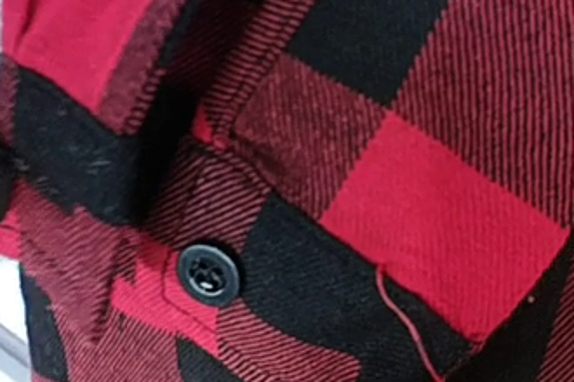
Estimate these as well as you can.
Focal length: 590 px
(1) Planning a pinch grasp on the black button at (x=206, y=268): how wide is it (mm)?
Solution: 11 mm
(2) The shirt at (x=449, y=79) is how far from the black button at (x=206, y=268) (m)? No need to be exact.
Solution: 0.05 m
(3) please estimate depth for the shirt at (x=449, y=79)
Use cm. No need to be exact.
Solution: 8 cm
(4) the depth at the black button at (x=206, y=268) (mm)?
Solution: 93 mm
